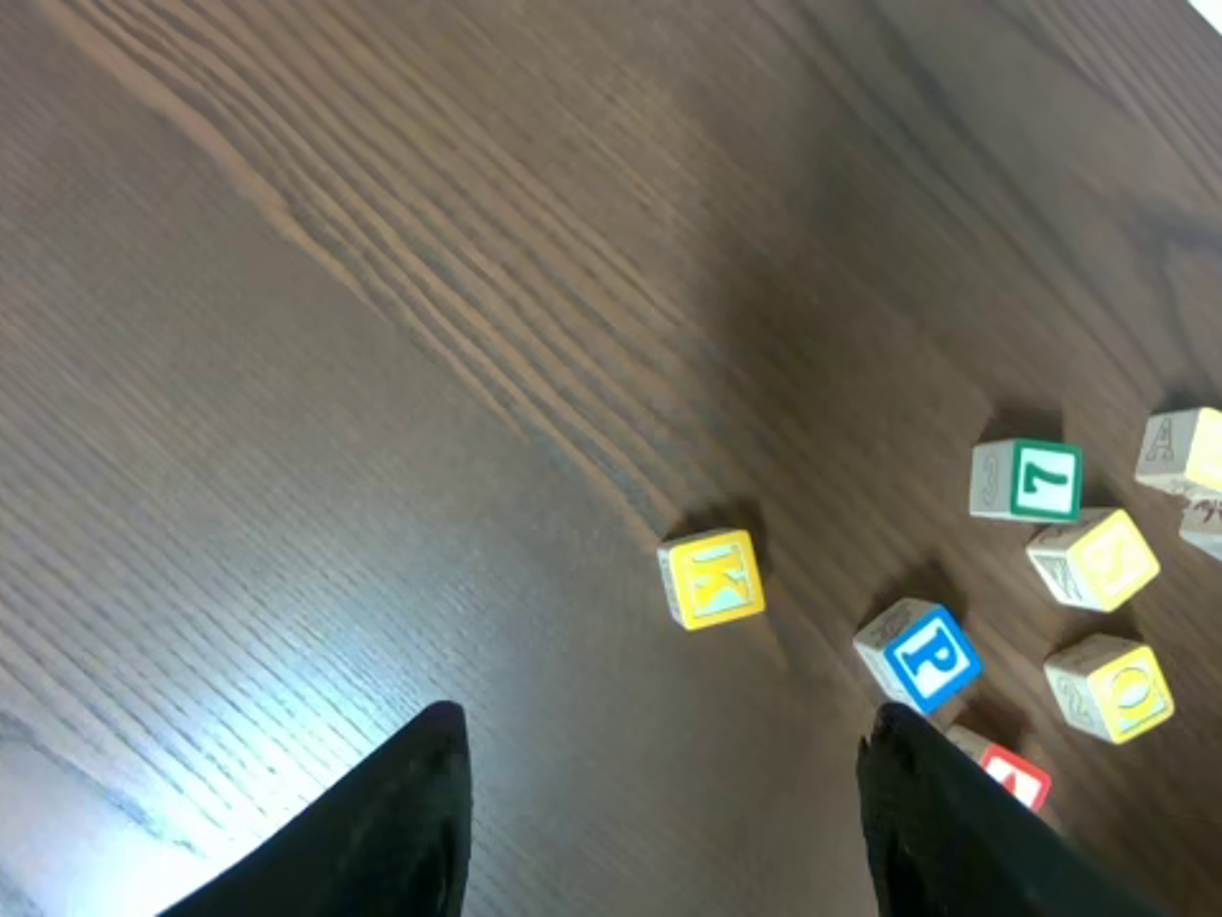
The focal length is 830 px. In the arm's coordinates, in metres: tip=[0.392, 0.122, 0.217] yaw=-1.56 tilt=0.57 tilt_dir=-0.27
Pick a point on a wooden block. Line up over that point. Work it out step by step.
Wooden block: at (1200, 444)
Where the gripper would land: (552, 597)
Offset right in the image ~ 0.253 m
Offset up in the image ~ 0.063 m
Image right, in the arm's axes = (cos(yaw), sin(yaw)) = (cos(-1.56), sin(-1.56)) = (0.011, -1.000)
Image up, in the arm's axes = (-sin(yaw), cos(yaw)) = (1.000, 0.011)
Move = offset right * image right + offset up * image up = 0.253 * (0.011, -1.000) + 0.063 * (1.000, 0.011) = (0.066, -0.252) m
Goal = tip + move = (0.392, 0.122) + (0.066, -0.252) = (0.458, -0.130) m
Distance to move = sqrt(0.066**2 + (-0.252)**2) = 0.260 m
Already lined up (within 0.02 m)? 0.260 >= 0.02, so no
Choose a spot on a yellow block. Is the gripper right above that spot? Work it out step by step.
Yellow block: at (1131, 696)
Where the gripper would land: (552, 597)
Offset right in the image ~ 0.221 m
Offset up in the image ~ -0.035 m
Image right, in the arm's axes = (cos(yaw), sin(yaw)) = (cos(-1.56), sin(-1.56)) = (0.011, -1.000)
Image up, in the arm's axes = (-sin(yaw), cos(yaw)) = (1.000, 0.011)
Move = offset right * image right + offset up * image up = 0.221 * (0.011, -1.000) + (-0.035) * (1.000, 0.011) = (-0.033, -0.221) m
Goal = tip + move = (0.392, 0.122) + (-0.033, -0.221) = (0.359, -0.099) m
Distance to move = sqrt((-0.033)**2 + (-0.221)**2) = 0.223 m
Lined up (within 0.02 m)? 0.223 >= 0.02, so no
